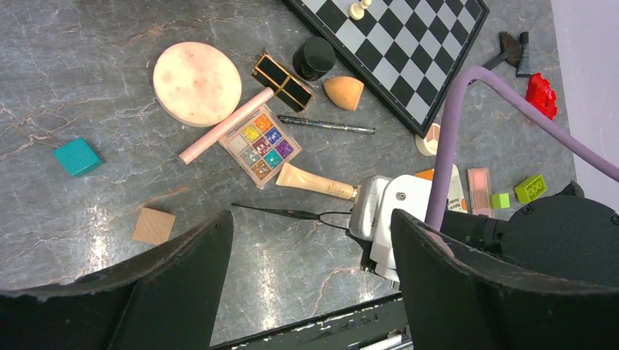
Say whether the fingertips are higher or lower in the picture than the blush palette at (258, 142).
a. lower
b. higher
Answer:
a. lower
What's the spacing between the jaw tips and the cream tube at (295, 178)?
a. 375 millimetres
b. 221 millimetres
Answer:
b. 221 millimetres
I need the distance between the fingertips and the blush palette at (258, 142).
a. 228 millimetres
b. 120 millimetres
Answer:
a. 228 millimetres
